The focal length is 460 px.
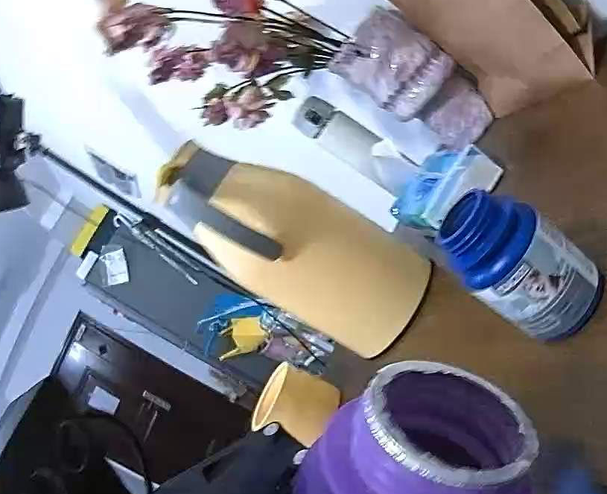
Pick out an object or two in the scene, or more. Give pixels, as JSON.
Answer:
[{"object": "purple bottle", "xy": [445, 435]}]

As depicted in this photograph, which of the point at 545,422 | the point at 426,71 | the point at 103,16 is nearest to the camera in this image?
the point at 545,422

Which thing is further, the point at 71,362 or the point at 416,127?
the point at 71,362

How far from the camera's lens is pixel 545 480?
0.194 m

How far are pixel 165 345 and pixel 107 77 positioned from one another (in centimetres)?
314.3

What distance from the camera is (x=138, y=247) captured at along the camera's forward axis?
2.822 meters

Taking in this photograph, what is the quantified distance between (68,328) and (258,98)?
3885 mm

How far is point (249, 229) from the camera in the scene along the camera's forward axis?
0.426m

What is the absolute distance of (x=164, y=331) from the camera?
2.742 metres

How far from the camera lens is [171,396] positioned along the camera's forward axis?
397.9 cm

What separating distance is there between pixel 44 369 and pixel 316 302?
4193 mm

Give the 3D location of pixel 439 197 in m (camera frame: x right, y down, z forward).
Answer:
(0.143, -0.055, 0.472)

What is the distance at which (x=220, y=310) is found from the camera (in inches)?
105.76

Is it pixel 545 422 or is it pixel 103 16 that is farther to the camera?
pixel 103 16

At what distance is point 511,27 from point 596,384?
0.417 metres

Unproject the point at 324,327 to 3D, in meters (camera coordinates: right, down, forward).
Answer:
(0.022, 0.088, 0.500)

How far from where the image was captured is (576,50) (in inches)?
15.96

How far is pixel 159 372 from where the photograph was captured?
3.985 metres
